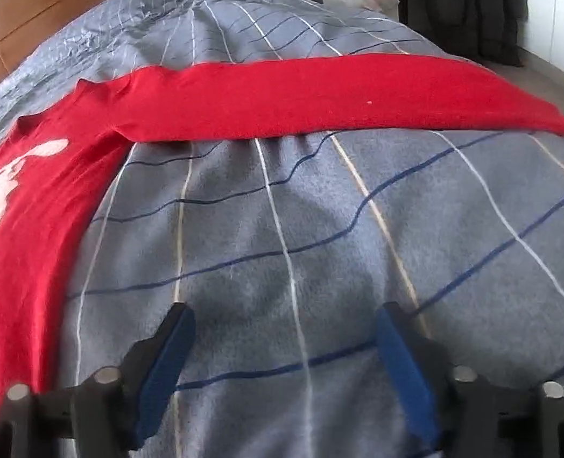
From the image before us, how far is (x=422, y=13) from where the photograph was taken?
1444mm

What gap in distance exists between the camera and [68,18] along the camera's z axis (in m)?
1.221

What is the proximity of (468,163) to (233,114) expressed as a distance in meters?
0.154

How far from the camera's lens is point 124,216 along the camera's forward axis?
17.4cm

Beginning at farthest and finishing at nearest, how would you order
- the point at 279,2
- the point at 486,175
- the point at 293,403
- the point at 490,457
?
1. the point at 279,2
2. the point at 486,175
3. the point at 293,403
4. the point at 490,457

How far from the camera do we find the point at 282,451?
8.1 cm

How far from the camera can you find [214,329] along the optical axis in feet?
0.396

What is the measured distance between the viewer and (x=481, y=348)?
8.5 cm

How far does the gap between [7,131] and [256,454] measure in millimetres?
661

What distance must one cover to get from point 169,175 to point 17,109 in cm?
69.8

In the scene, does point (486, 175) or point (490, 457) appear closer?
point (490, 457)

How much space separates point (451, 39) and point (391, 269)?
1691 millimetres

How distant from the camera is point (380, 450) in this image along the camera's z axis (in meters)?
0.073

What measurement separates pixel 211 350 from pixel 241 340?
12mm

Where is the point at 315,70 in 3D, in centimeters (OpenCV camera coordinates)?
(2.5, -12.1, 23.3)

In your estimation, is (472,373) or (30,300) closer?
(472,373)

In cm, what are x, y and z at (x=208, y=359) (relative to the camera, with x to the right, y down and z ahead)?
(-2.7, 4.7, 11.2)

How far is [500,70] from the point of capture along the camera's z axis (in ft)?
4.326

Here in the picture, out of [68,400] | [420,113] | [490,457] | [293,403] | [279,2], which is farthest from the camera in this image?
[279,2]

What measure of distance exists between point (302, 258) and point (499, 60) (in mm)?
1915

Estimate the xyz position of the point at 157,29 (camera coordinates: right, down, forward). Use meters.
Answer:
(-0.317, -0.505, 0.692)

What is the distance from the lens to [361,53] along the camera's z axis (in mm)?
241

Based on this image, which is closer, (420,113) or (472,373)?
(472,373)
